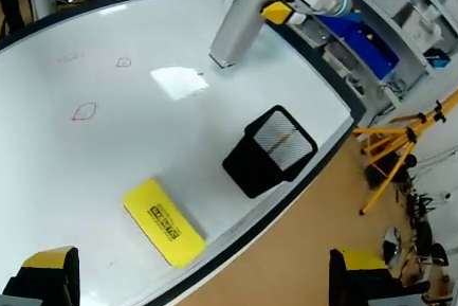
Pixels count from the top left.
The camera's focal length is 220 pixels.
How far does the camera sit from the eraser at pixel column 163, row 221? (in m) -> 0.248 meters
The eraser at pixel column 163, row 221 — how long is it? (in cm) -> 11.0 centimeters
